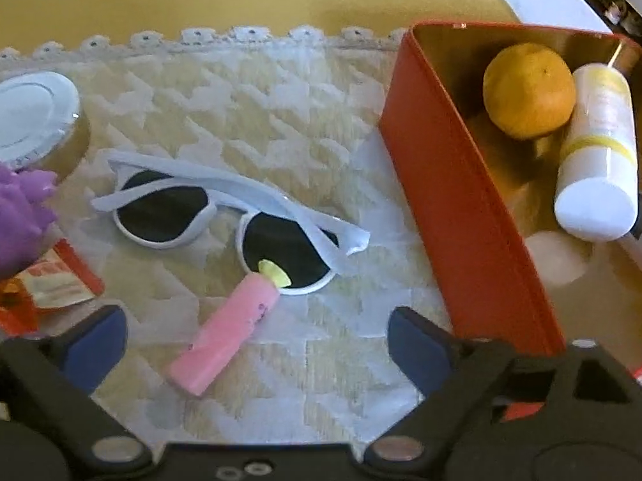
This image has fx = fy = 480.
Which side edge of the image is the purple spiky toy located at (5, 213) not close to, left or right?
Right
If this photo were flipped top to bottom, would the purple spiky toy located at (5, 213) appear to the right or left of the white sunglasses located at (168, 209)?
Left
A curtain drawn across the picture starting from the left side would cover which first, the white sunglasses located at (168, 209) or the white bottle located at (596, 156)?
The white sunglasses
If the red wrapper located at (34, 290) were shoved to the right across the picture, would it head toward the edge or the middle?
The middle
